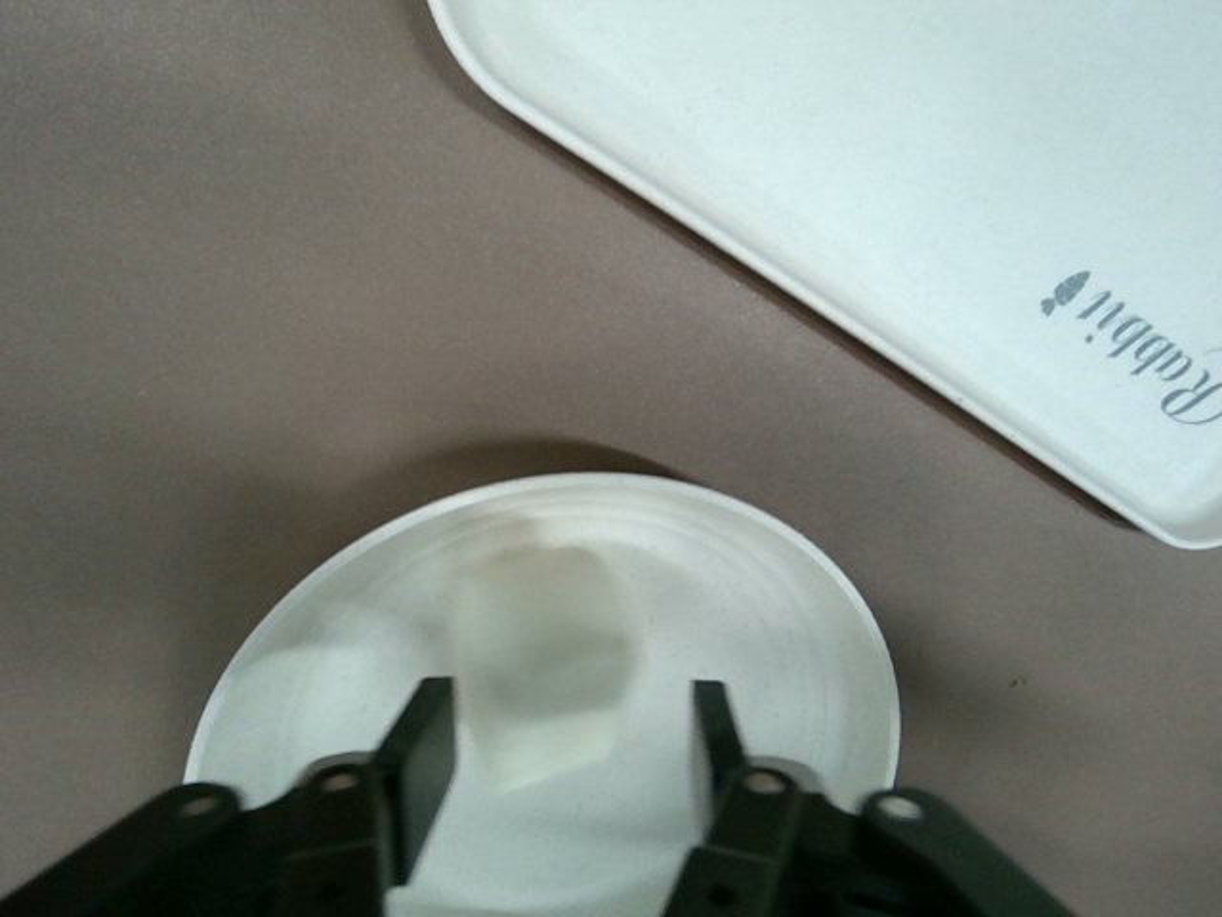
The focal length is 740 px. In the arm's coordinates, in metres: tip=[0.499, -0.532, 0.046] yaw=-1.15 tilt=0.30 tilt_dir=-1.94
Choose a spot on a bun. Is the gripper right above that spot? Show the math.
Bun: at (545, 660)
Where the gripper would land: (550, 666)
Offset right in the picture: about -0.001 m
Offset up in the picture: about 0.002 m
Picture right, in the arm's axes = (cos(yaw), sin(yaw)) = (cos(-1.15), sin(-1.15)) = (0.408, -0.913)
Picture up, in the arm's axes = (-sin(yaw), cos(yaw)) = (0.913, 0.408)
Move = offset right * picture right + offset up * picture up = -0.001 * (0.408, -0.913) + 0.002 * (0.913, 0.408) = (0.001, 0.002) m
Goal = tip + move = (0.499, -0.532) + (0.001, 0.002) = (0.500, -0.530) m
Distance to move = sqrt(0.001^2 + 0.002^2) = 0.002 m
Lined up (within 0.02 m)? 0.002 < 0.02, so yes
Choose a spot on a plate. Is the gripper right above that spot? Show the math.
Plate: at (823, 631)
Where the gripper would land: (550, 666)
Offset right in the picture: about 0.079 m
Offset up in the picture: about -0.002 m
Picture right, in the arm's axes = (cos(yaw), sin(yaw)) = (cos(-1.15), sin(-1.15)) = (0.408, -0.913)
Picture up, in the arm's axes = (-sin(yaw), cos(yaw)) = (0.913, 0.408)
Move = offset right * picture right + offset up * picture up = 0.079 * (0.408, -0.913) + (-0.002) * (0.913, 0.408) = (0.030, -0.073) m
Goal = tip + move = (0.499, -0.532) + (0.030, -0.073) = (0.529, -0.605) m
Distance to move = sqrt(0.030^2 + (-0.073)^2) = 0.079 m
Lined up (within 0.02 m)? 0.079 >= 0.02, so no
